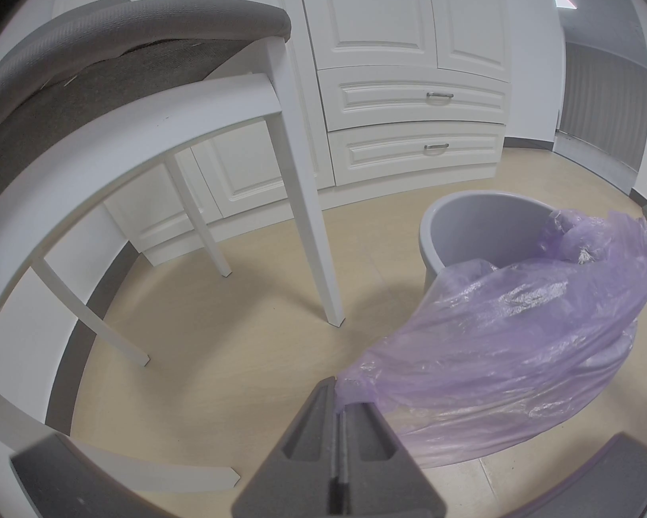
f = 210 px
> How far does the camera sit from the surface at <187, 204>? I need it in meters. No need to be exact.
0.42
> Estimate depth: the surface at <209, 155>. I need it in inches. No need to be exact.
21
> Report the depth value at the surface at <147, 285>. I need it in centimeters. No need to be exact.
64
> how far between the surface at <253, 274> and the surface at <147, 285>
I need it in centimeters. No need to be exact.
49
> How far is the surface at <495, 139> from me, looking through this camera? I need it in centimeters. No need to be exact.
64
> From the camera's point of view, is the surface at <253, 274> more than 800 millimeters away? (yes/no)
No
